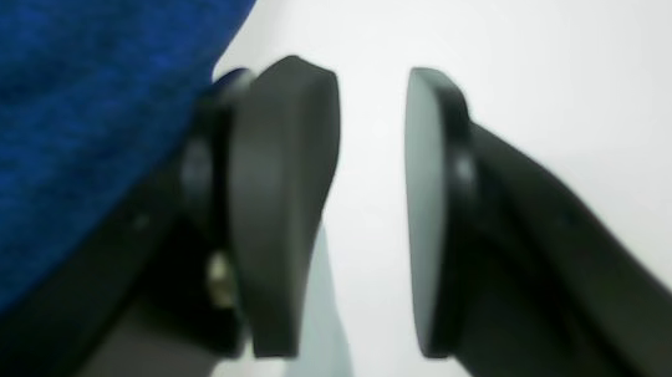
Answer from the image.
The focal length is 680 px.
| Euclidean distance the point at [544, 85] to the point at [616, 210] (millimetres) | 38 |
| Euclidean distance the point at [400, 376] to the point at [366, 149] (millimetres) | 55 |
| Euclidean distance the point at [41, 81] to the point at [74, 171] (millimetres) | 20 |
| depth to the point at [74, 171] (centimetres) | 15.0 |
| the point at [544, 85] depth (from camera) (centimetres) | 17.1 |
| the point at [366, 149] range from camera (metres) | 0.165 |
